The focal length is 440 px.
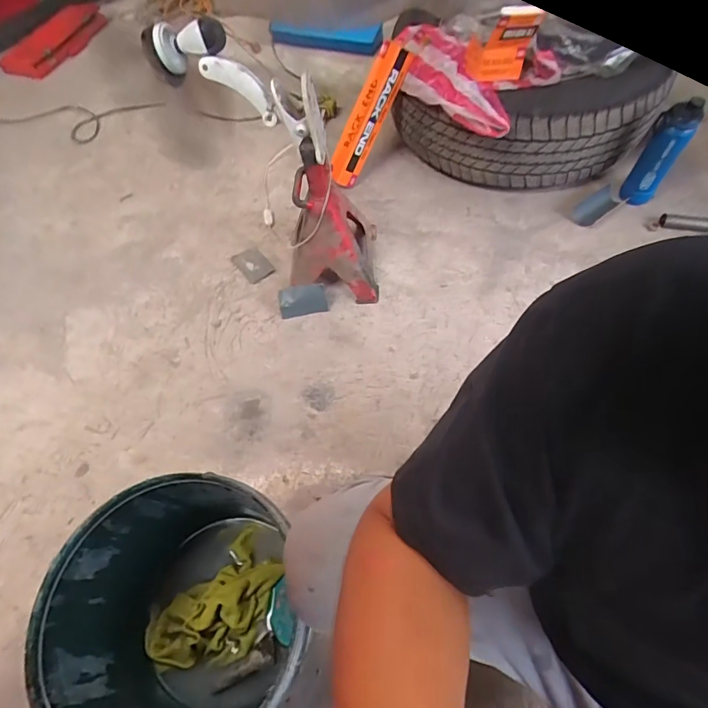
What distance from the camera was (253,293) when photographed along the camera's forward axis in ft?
3.648

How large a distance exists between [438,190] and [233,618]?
3.555 ft

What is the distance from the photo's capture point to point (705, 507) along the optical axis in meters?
0.183

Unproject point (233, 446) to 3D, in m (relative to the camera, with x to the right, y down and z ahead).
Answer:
(-0.249, 0.191, 0.911)

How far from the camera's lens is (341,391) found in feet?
3.159

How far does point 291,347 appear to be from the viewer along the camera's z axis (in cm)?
102.0

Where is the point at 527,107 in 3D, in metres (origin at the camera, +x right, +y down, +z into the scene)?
(0.398, -0.564, 1.014)

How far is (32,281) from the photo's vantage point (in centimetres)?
115.4

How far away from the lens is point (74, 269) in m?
1.151

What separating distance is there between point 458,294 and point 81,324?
2.974ft

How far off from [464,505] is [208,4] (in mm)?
1909

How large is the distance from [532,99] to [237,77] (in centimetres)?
68.7

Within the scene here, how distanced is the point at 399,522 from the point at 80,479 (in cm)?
82.6

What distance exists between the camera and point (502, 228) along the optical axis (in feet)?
3.771

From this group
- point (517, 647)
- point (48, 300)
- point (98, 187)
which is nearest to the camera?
point (517, 647)

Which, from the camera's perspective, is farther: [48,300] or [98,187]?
[98,187]

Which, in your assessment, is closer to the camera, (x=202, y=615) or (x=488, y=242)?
(x=202, y=615)

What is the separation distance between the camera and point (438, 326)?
3.382ft

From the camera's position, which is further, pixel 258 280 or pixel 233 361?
pixel 258 280

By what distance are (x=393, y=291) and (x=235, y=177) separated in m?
0.641

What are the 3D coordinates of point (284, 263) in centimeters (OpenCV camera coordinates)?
(-18.0, -23.4, 113.9)

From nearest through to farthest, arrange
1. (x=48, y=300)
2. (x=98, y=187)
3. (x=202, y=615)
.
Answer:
(x=202, y=615)
(x=48, y=300)
(x=98, y=187)

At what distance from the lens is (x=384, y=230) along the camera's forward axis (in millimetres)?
1174
